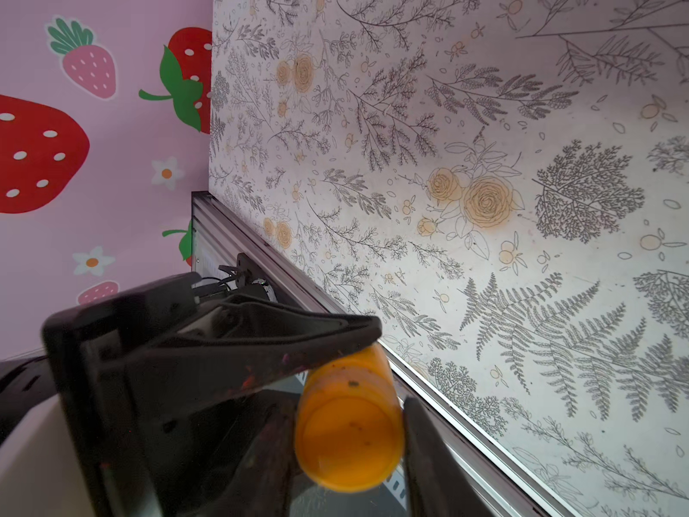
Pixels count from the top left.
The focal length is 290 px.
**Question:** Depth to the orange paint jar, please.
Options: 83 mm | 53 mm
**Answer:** 83 mm

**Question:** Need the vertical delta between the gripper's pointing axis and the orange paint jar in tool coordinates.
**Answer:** Up 12 mm

